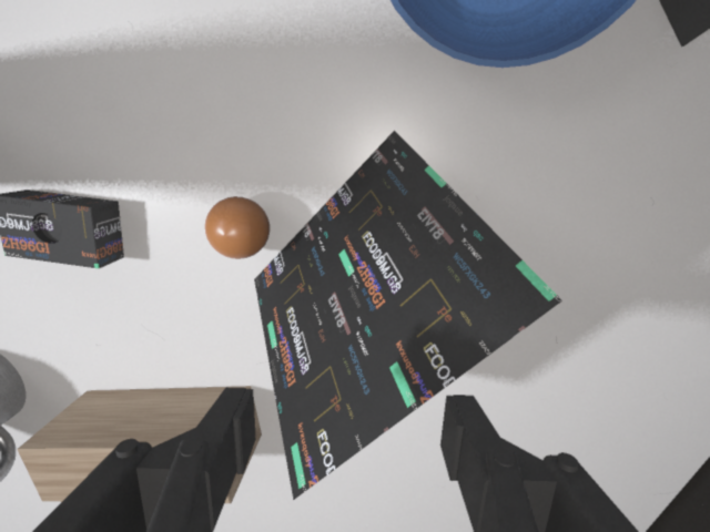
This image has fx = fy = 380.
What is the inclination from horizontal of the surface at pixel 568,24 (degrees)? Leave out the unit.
54

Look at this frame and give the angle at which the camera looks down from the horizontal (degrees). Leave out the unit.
70

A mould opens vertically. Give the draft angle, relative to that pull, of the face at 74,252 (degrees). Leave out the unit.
90

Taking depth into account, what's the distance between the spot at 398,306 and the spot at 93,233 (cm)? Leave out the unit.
20.7

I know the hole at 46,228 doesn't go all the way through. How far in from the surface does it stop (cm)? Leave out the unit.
0.6

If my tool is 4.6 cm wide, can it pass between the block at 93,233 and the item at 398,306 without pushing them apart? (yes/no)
yes

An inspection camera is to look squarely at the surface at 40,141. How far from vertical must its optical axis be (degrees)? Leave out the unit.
0

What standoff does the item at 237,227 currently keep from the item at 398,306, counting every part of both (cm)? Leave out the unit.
1.5

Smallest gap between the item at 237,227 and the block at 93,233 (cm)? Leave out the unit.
7.4

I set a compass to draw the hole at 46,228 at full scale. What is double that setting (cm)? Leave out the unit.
2.1

